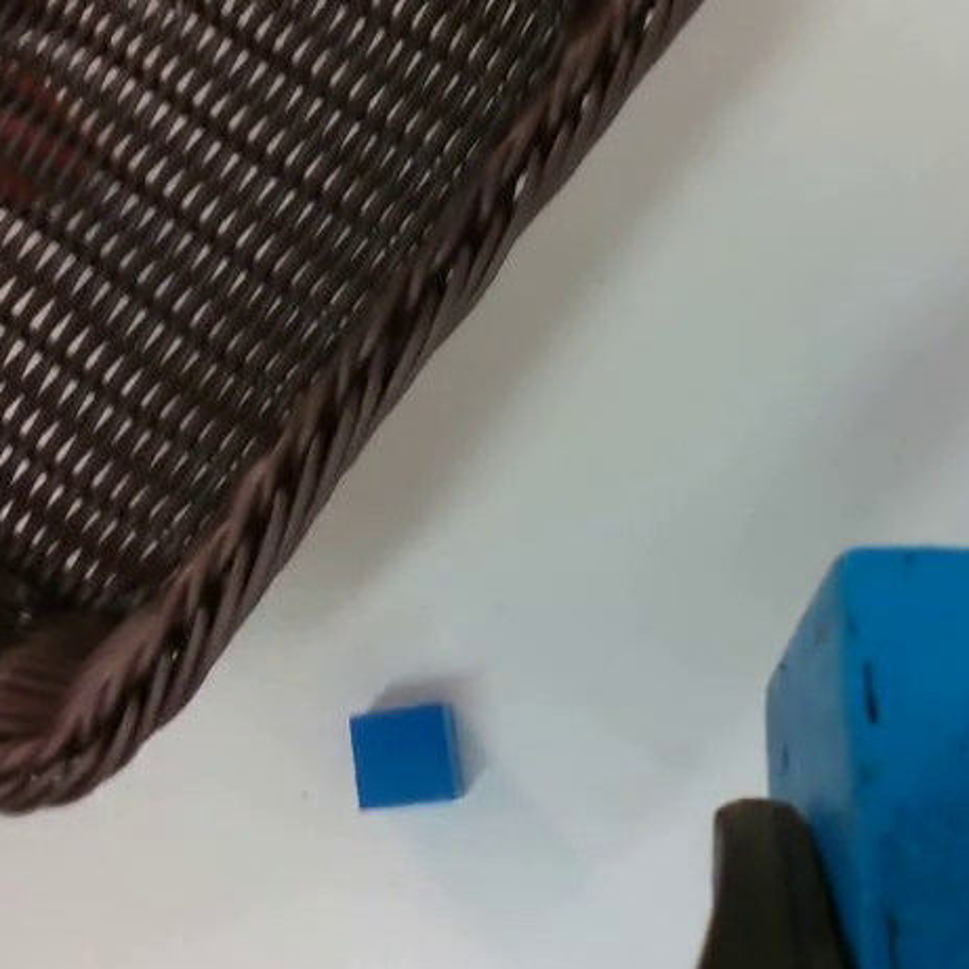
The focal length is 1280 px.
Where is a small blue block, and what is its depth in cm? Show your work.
Location: (406, 751)
Opposite edges: (353, 762), (458, 750)
Span in the image = √((458 - 353)² + (762 - 750)²) = 106 px
True span ≈ 3.1 cm
Distance from the camera = focal length × true span / span in the image = 1280 × 3.1 / 106 = 37.4 cm
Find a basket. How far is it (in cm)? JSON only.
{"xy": [211, 221], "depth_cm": 41.8}
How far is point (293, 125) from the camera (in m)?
0.420
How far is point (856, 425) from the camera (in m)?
0.423
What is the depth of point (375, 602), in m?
0.419
